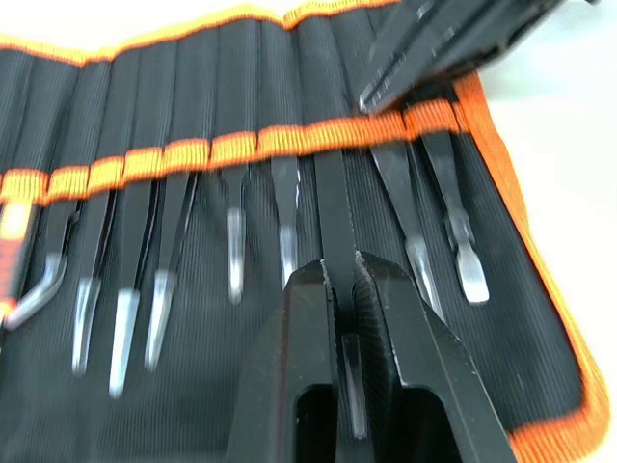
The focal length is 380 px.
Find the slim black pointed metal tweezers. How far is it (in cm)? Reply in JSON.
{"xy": [180, 185], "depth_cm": 12.3}
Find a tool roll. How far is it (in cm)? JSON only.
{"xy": [194, 166], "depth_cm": 12.5}
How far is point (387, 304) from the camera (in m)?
0.07
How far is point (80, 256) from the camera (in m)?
0.12
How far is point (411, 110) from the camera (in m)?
0.12
